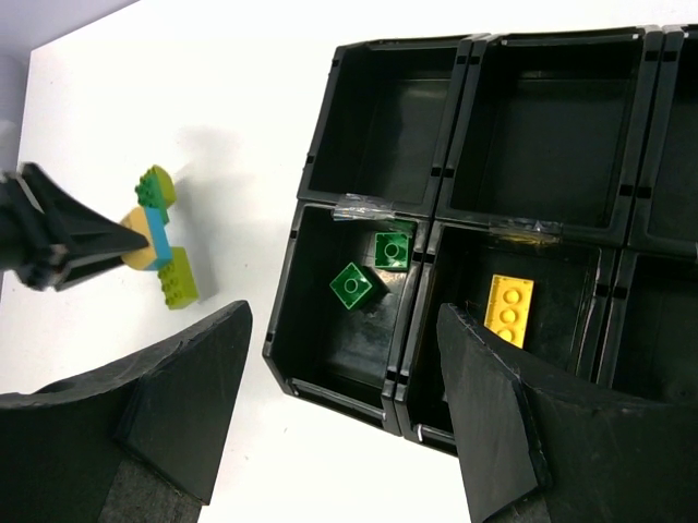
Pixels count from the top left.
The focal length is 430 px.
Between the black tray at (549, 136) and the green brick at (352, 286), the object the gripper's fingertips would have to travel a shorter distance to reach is the green brick.
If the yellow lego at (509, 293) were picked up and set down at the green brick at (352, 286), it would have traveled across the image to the left.
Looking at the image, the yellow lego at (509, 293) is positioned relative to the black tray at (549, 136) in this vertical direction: down.
